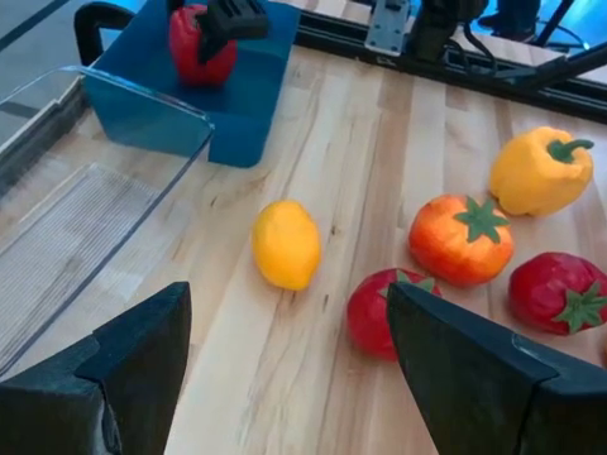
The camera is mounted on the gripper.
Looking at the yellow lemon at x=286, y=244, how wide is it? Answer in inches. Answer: 2.1in
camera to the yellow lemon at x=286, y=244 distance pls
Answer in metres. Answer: 0.316m
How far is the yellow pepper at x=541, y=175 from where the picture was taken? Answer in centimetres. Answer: 37.4cm
